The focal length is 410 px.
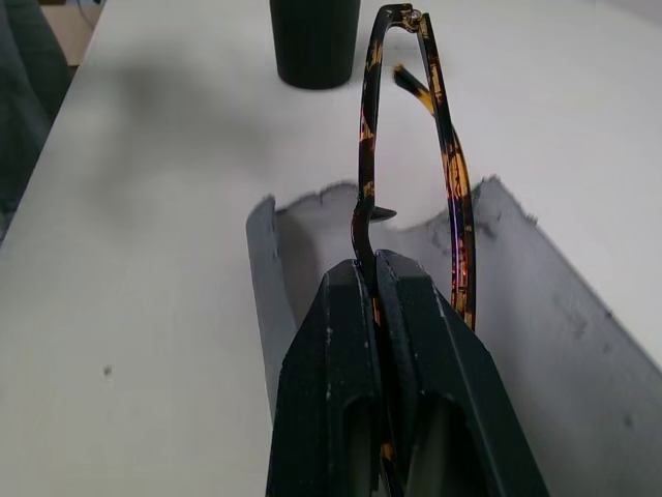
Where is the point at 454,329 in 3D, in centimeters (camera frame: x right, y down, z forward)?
(2.0, 1.3, 6.6)

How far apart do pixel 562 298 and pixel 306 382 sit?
0.413 feet

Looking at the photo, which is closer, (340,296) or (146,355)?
(340,296)

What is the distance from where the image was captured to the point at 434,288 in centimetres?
7.4

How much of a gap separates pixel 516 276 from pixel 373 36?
0.107 metres

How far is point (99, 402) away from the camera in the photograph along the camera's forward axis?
0.144 metres

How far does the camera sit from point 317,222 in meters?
0.189

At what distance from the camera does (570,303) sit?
14.7cm

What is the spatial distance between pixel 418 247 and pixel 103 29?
1.297ft

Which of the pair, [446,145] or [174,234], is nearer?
[446,145]

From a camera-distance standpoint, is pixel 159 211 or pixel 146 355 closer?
pixel 146 355

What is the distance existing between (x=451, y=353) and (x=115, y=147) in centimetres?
25.9

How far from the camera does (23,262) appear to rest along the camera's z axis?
0.190m

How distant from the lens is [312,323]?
7.1 centimetres

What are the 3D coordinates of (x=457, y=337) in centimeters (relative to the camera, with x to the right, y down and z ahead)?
(2.0, 1.4, 6.5)

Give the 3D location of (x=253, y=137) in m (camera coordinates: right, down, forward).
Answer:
(-0.049, -0.072, 0.264)

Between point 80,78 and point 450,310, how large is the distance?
37.0 centimetres

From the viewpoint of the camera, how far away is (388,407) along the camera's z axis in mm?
67

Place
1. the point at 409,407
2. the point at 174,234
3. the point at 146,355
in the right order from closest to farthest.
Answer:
the point at 409,407, the point at 146,355, the point at 174,234

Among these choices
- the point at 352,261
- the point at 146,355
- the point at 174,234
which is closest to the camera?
the point at 352,261

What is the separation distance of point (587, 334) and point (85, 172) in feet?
0.862

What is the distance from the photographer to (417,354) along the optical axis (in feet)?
0.200

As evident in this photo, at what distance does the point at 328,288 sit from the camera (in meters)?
0.076
